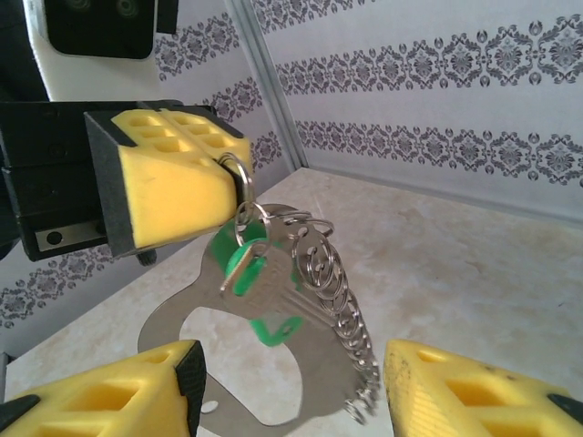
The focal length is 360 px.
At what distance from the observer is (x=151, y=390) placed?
6.6 centimetres

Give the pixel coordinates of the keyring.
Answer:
(173, 314)

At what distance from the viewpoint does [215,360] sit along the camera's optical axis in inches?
18.39

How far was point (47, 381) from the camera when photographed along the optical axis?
547 mm

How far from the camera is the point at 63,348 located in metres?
0.60

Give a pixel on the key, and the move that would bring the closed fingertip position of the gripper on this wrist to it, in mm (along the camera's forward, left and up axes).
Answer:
(239, 264), offset (20, 17, 22)

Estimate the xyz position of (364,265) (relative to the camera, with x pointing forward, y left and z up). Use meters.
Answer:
(0.521, -0.106, -0.063)

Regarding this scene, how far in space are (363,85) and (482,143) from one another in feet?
0.75

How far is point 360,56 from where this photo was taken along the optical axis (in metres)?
0.60

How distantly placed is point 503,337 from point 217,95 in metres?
0.68

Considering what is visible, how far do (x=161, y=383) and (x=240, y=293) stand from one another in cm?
4.9

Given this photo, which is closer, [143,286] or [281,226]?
[281,226]

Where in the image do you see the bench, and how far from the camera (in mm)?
(474, 264), 451 mm

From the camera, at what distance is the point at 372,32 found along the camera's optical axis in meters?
0.56

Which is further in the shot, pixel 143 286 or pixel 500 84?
pixel 143 286

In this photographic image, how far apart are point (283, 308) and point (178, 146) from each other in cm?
6.9

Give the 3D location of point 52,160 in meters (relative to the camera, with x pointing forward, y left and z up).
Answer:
(0.144, 0.097, 0.025)

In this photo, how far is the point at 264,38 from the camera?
2.520ft

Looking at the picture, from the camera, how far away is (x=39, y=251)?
0.507ft

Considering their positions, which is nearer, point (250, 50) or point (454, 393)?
point (454, 393)
